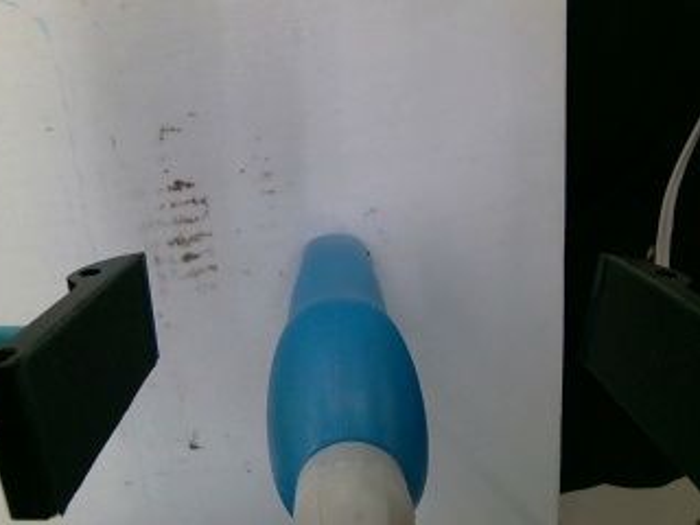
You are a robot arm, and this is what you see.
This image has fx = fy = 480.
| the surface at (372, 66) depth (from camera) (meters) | 0.283 |
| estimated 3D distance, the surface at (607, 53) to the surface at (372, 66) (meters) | 0.229 |
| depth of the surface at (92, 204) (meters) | 0.289 |
